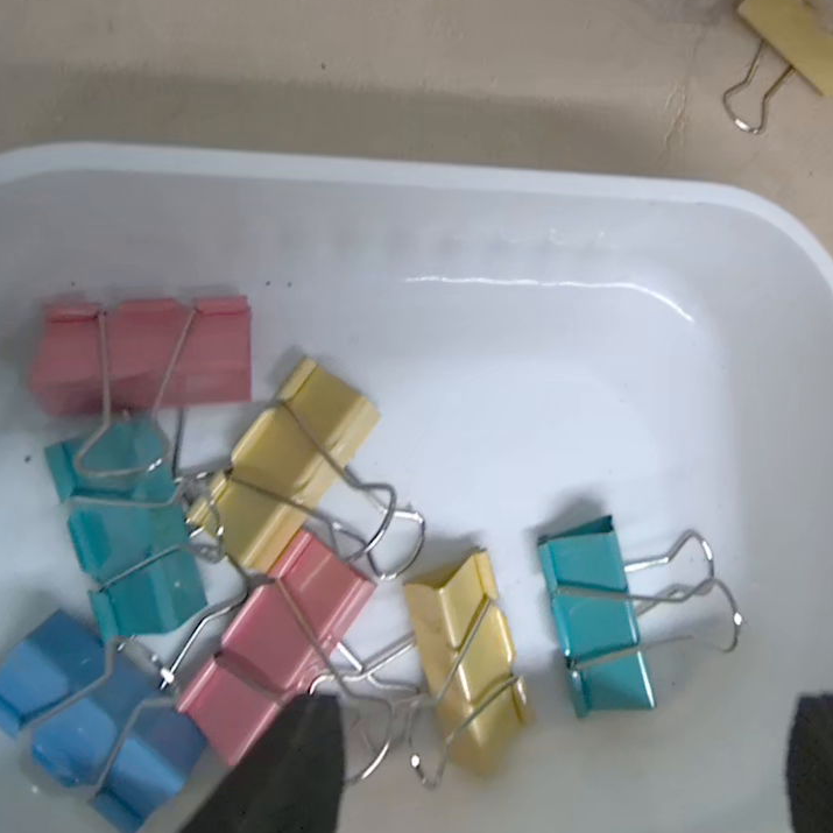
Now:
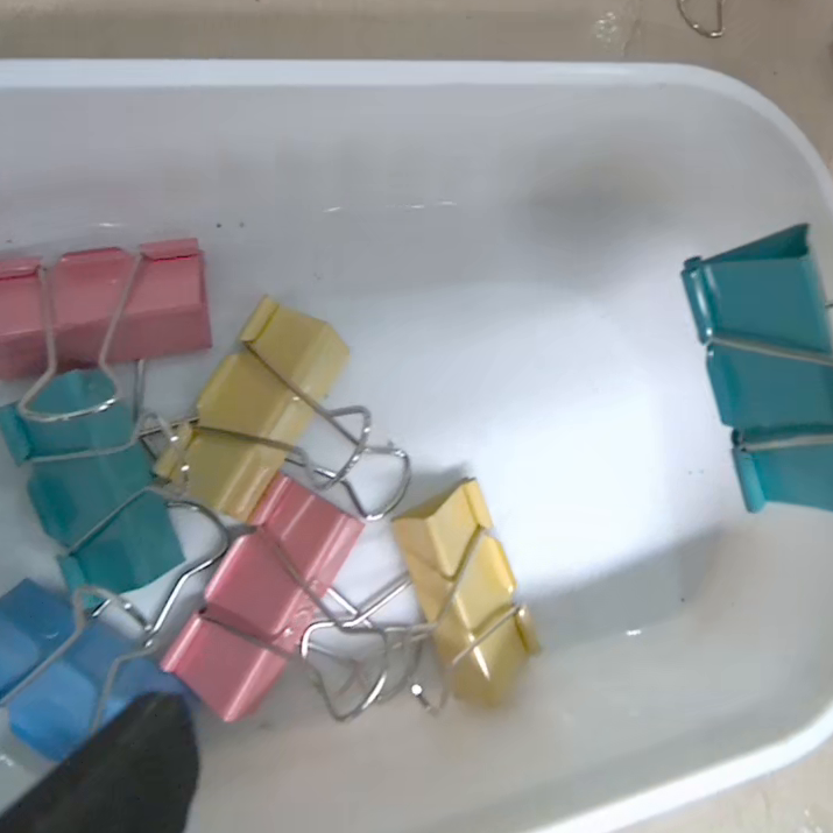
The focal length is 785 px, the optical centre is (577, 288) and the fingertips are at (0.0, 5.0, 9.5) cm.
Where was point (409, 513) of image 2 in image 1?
[422, 578]
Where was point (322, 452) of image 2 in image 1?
[344, 511]
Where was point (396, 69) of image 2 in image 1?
[453, 173]
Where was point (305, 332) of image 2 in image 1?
[342, 401]
